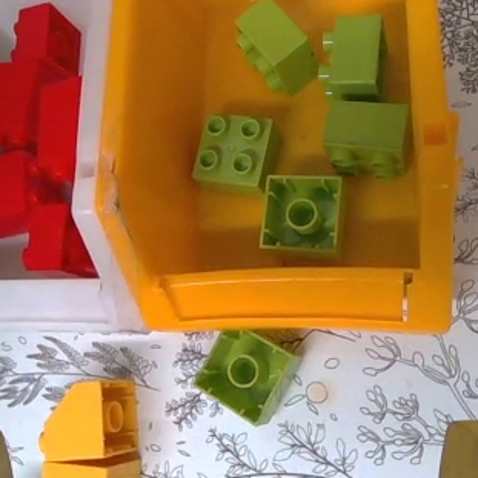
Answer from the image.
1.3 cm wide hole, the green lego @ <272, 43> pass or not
no
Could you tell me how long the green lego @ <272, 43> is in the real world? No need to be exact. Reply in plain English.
I'd say 4 cm.
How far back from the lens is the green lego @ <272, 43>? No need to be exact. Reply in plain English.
Looks like 26 cm.
